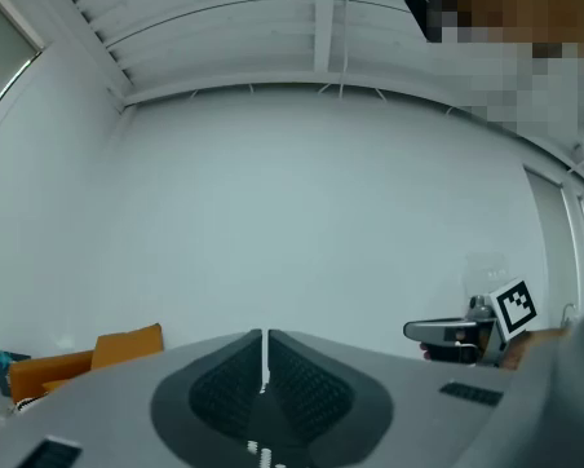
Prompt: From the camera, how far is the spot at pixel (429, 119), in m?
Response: 1.388 meters.

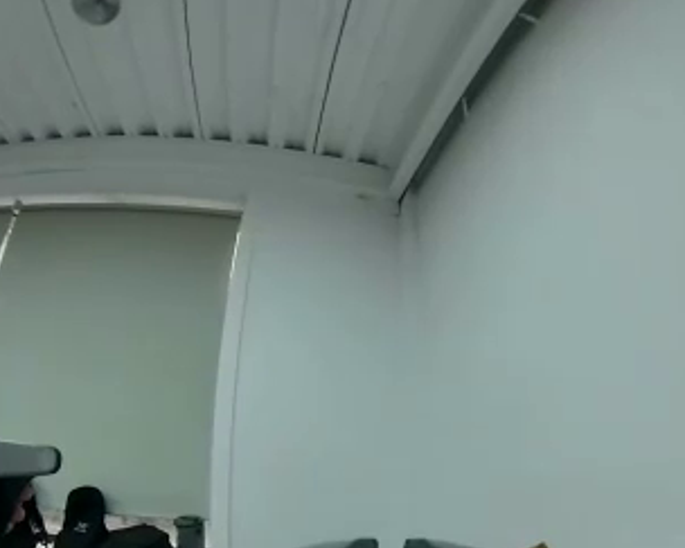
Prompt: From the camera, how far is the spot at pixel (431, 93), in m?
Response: 1.873 meters.

